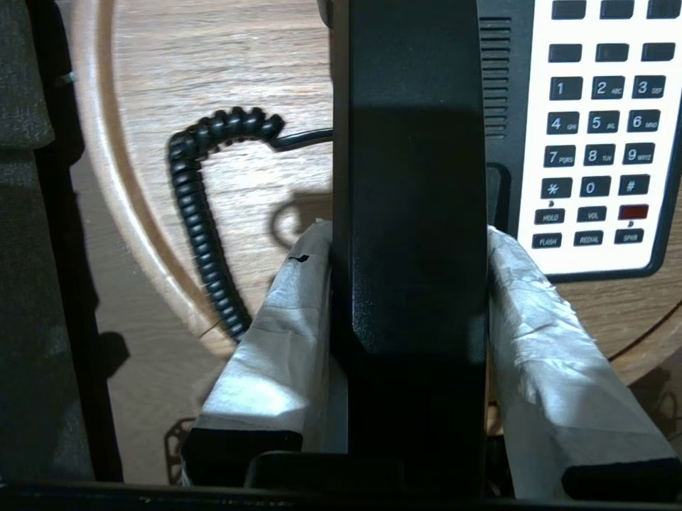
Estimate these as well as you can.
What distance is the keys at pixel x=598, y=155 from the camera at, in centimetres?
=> 20.7 cm.
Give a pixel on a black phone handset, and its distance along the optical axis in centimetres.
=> x=408, y=177, 9.4 cm
